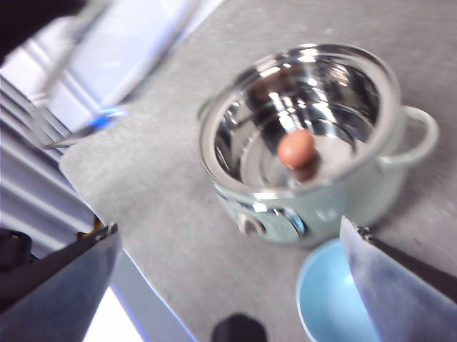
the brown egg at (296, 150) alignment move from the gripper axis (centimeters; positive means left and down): -8, 5
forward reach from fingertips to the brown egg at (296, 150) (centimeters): 28
